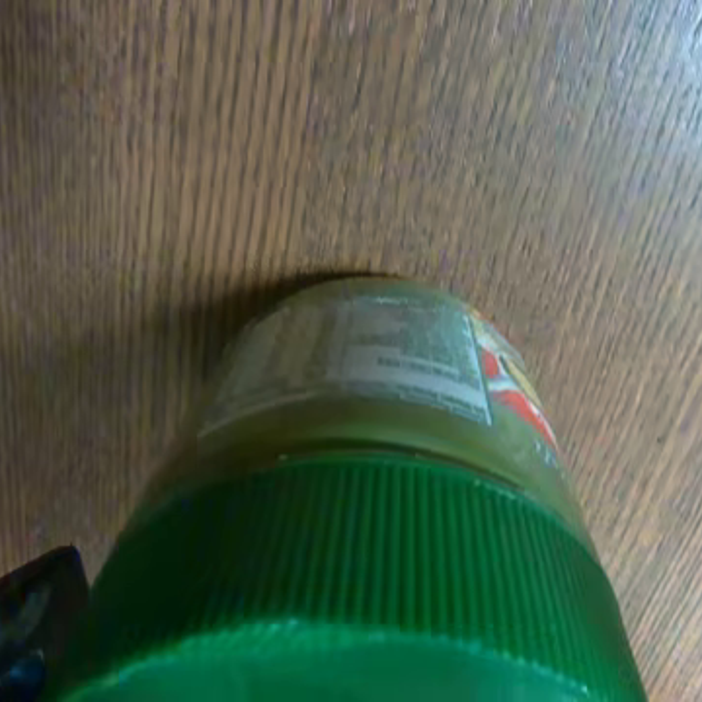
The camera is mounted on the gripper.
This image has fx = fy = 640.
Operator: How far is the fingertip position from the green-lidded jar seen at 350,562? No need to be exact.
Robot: 4 cm
